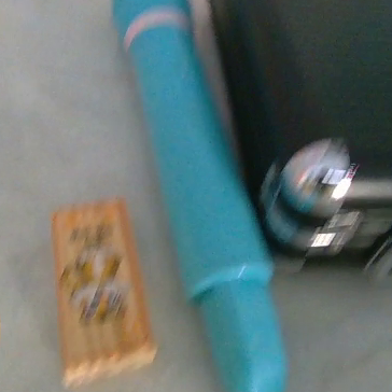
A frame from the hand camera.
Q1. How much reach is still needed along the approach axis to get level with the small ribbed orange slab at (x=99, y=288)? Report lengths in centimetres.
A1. 4.1 centimetres

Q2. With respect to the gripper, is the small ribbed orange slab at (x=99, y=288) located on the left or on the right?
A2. left

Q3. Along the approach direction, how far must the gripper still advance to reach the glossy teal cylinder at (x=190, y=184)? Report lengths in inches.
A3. 2.8 inches

